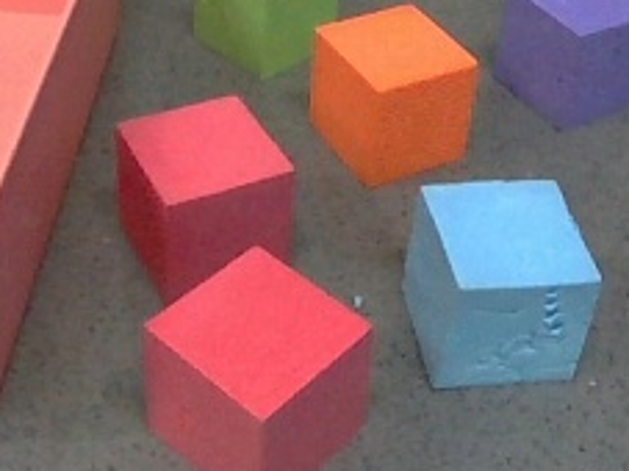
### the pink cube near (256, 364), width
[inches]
3.3

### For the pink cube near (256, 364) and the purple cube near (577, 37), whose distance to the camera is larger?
purple cube

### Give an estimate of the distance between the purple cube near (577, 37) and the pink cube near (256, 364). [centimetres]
28.3

